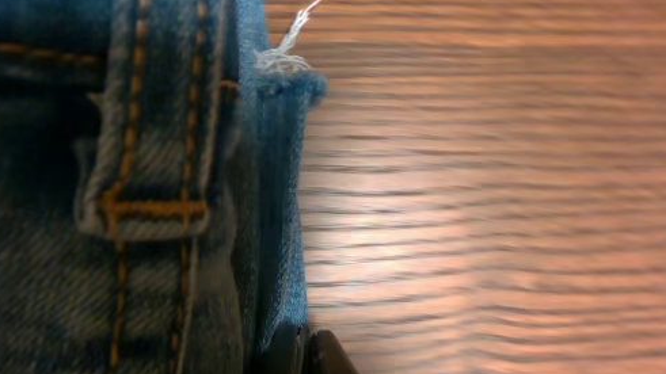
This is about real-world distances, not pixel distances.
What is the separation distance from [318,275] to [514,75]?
0.075 m

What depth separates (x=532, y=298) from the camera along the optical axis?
0.383ft

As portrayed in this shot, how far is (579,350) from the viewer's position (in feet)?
0.384

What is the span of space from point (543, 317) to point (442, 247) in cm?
3.2

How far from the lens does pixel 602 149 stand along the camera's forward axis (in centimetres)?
12.3

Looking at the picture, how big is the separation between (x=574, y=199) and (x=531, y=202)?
0.041ft

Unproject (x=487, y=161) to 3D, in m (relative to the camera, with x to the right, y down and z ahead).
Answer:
(0.040, -0.007, 0.118)

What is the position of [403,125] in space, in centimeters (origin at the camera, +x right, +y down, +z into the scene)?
(1.8, -1.6, 11.6)

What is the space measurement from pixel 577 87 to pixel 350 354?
94mm

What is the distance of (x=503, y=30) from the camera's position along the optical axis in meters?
0.122

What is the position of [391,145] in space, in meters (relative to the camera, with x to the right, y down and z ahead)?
(0.015, -0.011, 0.115)

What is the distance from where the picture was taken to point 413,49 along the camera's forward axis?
0.118 m

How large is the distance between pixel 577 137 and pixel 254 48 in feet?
0.293

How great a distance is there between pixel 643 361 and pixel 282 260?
3.91 inches

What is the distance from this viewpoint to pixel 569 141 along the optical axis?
0.401 ft

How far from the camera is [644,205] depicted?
0.124m

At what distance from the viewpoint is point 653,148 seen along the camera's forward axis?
4.94 inches

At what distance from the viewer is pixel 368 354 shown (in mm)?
109
